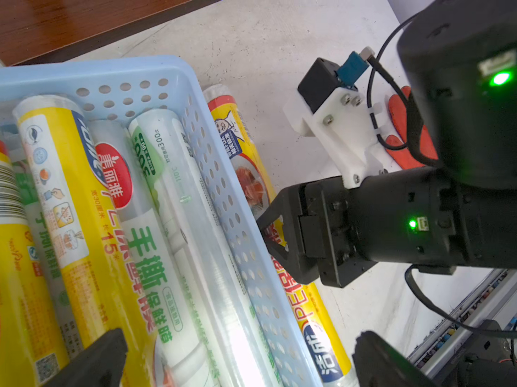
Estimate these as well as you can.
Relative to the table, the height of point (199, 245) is 4cm.
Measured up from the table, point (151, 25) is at 0cm.
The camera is 25cm above the table.
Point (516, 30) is 22cm above the table.
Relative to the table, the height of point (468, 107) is 20cm.
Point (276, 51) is 0cm above the table.
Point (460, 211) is 17cm above the table.
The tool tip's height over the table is 15cm.
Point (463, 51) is 21cm above the table.
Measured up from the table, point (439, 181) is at 17cm.
